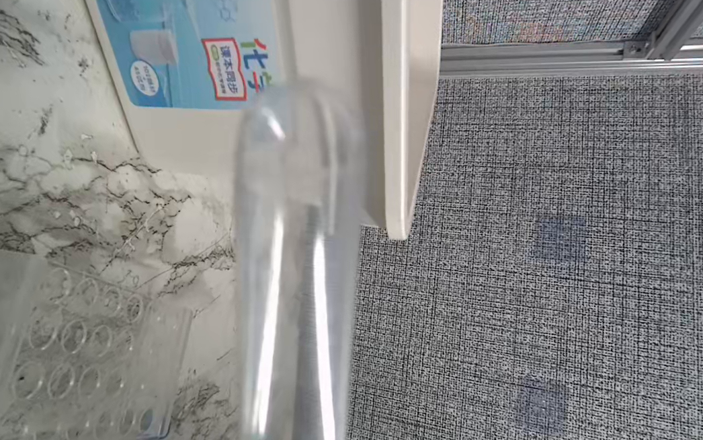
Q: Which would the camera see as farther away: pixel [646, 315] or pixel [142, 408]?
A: pixel [646, 315]
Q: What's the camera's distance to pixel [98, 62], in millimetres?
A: 236 millimetres
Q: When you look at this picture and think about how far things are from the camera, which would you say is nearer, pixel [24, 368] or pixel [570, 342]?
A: pixel [24, 368]
